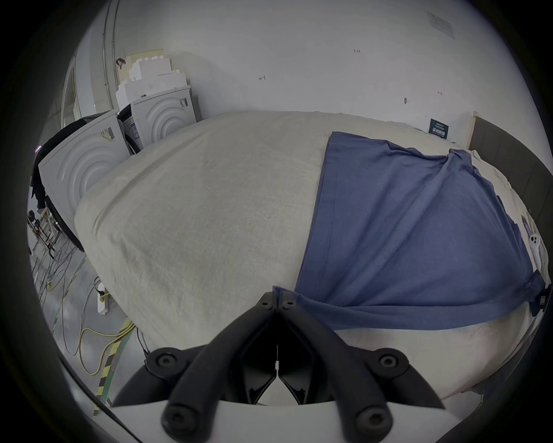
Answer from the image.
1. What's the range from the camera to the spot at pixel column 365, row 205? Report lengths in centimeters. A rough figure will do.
approximately 19 cm
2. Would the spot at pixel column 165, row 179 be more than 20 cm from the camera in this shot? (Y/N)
Y
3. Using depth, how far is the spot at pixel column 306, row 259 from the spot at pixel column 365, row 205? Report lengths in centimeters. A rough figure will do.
approximately 11 cm
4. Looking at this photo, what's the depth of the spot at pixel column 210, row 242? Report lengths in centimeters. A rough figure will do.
approximately 17 cm
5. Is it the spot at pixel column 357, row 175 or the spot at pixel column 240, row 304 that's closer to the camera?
the spot at pixel column 240, row 304
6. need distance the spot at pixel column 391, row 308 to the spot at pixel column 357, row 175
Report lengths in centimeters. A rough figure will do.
approximately 21 cm
